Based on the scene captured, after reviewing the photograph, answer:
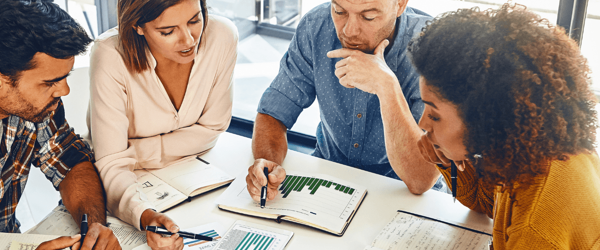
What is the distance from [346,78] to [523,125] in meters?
0.75

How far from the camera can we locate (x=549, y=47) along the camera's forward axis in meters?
1.14

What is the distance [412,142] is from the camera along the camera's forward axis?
5.81 ft

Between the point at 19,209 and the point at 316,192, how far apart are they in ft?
4.89

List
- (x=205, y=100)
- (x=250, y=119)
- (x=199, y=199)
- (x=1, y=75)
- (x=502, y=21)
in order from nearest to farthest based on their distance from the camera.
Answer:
(x=502, y=21)
(x=1, y=75)
(x=199, y=199)
(x=205, y=100)
(x=250, y=119)

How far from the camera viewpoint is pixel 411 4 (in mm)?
3083

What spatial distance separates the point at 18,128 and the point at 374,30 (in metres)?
1.13

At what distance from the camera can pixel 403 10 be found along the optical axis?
199cm

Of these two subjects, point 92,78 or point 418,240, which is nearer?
point 418,240

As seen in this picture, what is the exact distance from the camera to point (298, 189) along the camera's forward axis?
68.0 inches

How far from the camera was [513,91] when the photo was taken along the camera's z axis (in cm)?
113

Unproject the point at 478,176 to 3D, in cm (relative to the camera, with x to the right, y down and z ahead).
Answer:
(38, 11, 127)

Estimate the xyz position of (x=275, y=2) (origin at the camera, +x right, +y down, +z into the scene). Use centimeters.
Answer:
(-16, -78, 363)

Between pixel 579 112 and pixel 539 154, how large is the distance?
0.39 ft

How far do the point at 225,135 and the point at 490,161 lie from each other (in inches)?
44.5

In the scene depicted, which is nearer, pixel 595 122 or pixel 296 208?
pixel 595 122

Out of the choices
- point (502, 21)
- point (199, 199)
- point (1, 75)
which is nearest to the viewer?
point (502, 21)

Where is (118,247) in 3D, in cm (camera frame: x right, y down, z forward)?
(-45, 30, 140)

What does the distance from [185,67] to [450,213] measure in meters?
1.00

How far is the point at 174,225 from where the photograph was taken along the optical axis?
1456mm

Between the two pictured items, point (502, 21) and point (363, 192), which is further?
point (363, 192)

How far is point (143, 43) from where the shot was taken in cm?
184

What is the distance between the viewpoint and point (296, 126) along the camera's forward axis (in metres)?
3.83
